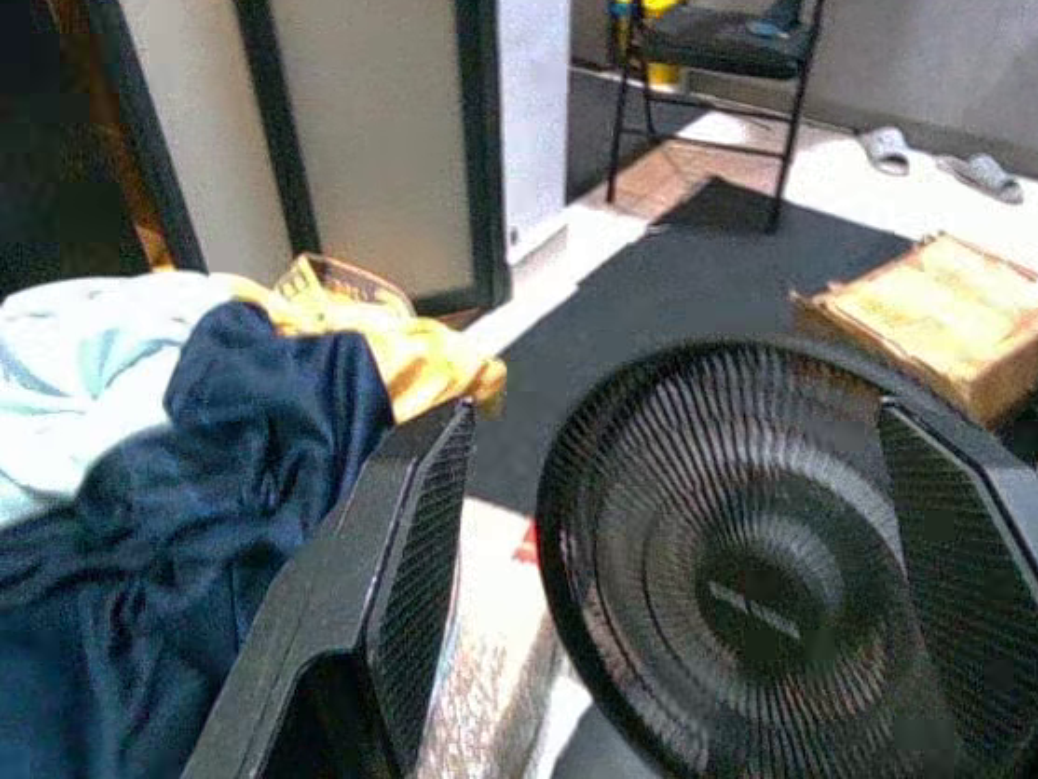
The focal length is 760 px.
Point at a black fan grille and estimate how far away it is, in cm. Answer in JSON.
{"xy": [407, 640], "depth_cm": 7.9}
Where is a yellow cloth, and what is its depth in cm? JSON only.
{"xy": [429, 364], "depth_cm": 45.2}
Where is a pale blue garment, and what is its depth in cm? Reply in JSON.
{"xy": [88, 345], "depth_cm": 39.2}
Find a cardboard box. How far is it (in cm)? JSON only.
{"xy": [966, 321], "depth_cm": 109.4}
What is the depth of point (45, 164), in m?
0.51
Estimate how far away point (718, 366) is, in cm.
44.0
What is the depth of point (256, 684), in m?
0.07
